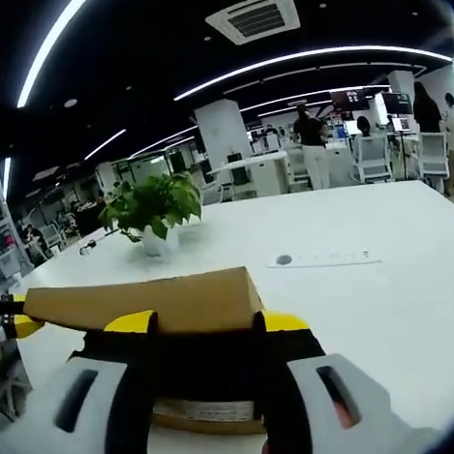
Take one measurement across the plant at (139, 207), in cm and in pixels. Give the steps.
Actual span ≈ 34.1 cm
Opposite edges: (103, 210), (200, 204)
Apparent span = √((200 − 103)² + (210 − 204)²) = 97 px
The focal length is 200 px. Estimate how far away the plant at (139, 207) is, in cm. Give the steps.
Distance = focal length × actual span / apparent span = 200 × 34.1 / 97 = 70.3 cm
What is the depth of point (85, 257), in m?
1.006
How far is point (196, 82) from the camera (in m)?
3.468
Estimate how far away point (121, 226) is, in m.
0.652
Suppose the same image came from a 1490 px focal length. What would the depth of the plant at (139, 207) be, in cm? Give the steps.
Distance = focal length × actual span / apparent span = 1490 × 34.1 / 97 = 523.8 cm
